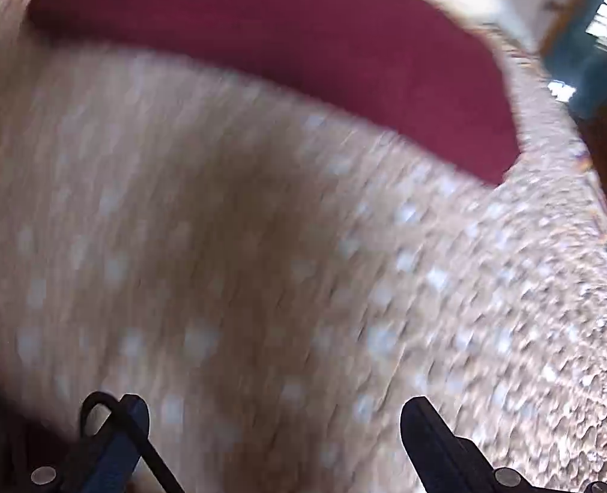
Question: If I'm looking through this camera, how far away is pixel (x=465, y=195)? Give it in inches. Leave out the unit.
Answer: 10.6

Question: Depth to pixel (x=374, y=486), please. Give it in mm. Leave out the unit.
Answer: 143

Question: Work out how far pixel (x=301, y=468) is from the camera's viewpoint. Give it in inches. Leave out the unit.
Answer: 5.5

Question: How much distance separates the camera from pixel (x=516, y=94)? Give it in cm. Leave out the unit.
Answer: 48.5

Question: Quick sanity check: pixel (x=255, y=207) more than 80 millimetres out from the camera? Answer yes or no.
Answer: yes

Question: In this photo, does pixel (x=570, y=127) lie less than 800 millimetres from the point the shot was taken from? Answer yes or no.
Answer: yes

